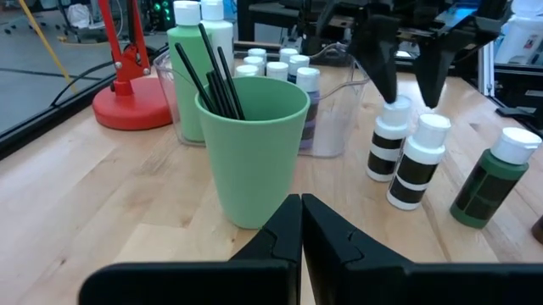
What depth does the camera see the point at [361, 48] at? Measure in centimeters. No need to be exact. 29 cm
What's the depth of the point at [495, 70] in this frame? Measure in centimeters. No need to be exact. 64 cm
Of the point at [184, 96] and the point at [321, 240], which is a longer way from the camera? the point at [184, 96]
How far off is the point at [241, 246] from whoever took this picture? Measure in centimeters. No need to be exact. 24 cm
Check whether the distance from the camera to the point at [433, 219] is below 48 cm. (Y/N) Y
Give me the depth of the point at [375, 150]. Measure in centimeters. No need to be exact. 30 cm
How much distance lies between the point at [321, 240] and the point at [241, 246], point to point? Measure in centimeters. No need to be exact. 18 cm
